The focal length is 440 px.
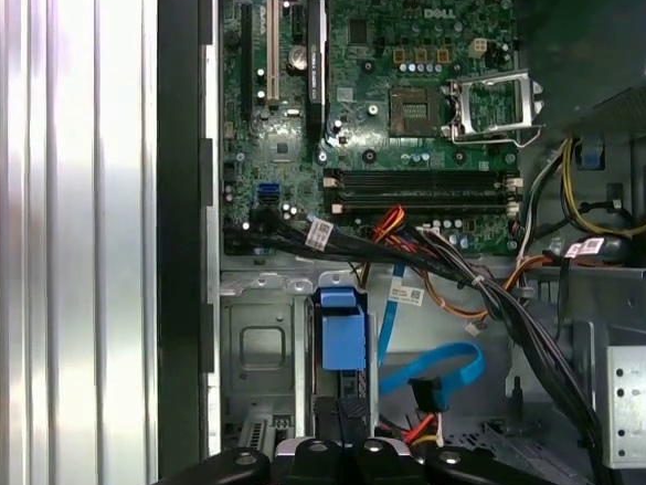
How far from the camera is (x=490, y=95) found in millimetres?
373

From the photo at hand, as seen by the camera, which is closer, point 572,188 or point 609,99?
point 609,99

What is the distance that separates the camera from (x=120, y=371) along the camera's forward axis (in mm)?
361

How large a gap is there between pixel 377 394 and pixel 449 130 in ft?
0.771

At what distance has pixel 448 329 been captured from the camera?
1.241ft

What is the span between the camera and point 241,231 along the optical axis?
319 millimetres

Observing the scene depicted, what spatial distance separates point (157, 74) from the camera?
0.643 ft

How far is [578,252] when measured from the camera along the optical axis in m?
0.295

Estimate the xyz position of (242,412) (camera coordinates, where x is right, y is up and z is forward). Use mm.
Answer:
(-67, -142, 360)

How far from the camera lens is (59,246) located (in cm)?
36.0

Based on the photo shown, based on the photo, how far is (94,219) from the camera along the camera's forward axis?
1.193ft

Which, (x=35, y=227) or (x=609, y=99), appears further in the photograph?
(x=35, y=227)

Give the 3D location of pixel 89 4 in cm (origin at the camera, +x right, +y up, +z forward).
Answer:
(-19.9, 20.3, 36.8)

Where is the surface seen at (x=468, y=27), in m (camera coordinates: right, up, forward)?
(0.123, 0.182, 0.374)

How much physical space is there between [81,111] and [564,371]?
41.1 centimetres

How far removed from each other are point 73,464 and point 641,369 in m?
0.411

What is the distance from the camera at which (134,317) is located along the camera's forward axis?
0.363 meters

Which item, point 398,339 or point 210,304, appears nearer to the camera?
point 210,304

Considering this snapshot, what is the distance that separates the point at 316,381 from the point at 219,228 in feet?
0.295

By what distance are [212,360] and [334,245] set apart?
0.116m

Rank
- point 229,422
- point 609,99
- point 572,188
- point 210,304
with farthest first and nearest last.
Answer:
1. point 572,188
2. point 229,422
3. point 609,99
4. point 210,304

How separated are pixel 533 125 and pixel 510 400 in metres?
0.230

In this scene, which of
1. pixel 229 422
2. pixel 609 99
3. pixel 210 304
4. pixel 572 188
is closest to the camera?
pixel 210 304
